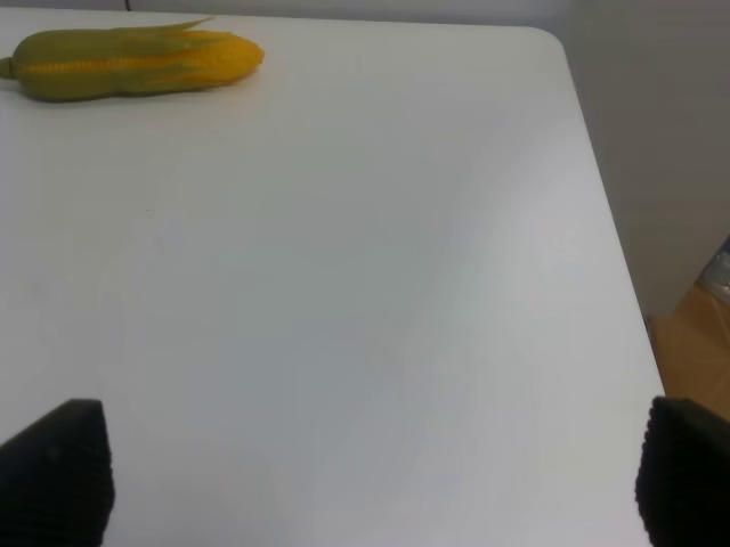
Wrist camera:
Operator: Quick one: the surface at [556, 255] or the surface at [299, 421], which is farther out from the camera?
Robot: The more distant is the surface at [556, 255].
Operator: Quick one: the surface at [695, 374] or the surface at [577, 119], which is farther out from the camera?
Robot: The more distant is the surface at [695, 374].
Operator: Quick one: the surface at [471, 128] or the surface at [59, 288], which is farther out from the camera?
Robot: The more distant is the surface at [471, 128].
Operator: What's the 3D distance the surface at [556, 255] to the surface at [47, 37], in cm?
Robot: That's roughly 39.6 cm.
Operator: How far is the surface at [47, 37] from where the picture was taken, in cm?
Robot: The camera is 51.2 cm from the surface at [47, 37].
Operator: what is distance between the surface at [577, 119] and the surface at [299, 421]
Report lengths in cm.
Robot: It's about 33.0 cm.
